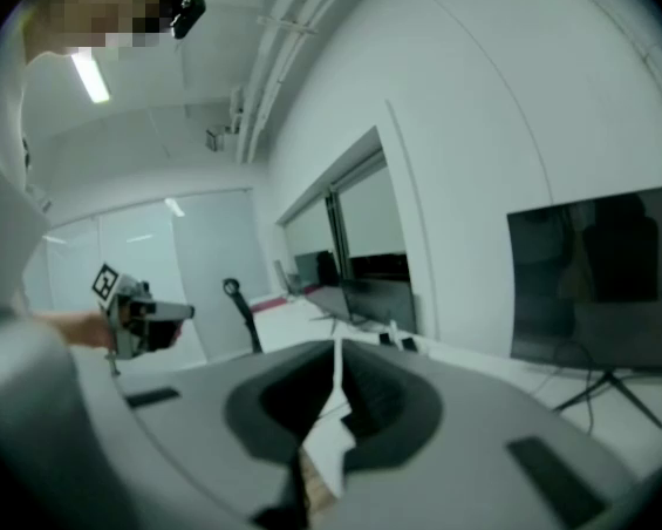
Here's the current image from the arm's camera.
distance from camera to the spot at pixel [333, 195] (meters)? 1.38 m
I want the depth gap: how far behind the spot at pixel [381, 252] is the spot at pixel [292, 293] (meters)? 1.06 m
Please tell me the depth of the spot at pixel [348, 116] as seen from the camera. (in meters) 0.84 m
Okay, the spot at pixel [231, 213] versus the spot at pixel [397, 156]: which one's closer to the camera? the spot at pixel [397, 156]
What distance separates the spot at pixel [231, 213] from the spot at pixel [333, 195] (meters)? 1.75 m
